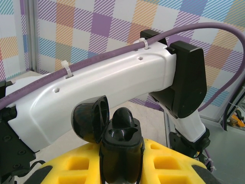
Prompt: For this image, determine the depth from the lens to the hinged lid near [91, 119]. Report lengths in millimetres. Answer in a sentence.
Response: Measured from the camera, the hinged lid near [91, 119] is 66 mm away.

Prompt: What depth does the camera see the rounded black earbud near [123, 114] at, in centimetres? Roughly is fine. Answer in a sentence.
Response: In camera coordinates, the rounded black earbud near [123, 114] has a depth of 9 cm.

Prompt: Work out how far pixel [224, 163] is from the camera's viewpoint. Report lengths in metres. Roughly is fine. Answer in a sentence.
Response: In this image, the depth of pixel [224, 163] is roughly 0.53 m.

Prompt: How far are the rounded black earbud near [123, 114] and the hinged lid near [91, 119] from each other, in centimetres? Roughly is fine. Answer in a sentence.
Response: The vector from the rounded black earbud near [123, 114] to the hinged lid near [91, 119] has a length of 3 cm.

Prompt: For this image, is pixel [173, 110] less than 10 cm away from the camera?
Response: No.

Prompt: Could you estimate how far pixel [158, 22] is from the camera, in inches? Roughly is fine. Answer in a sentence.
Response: Measured from the camera, pixel [158, 22] is 25 in away.

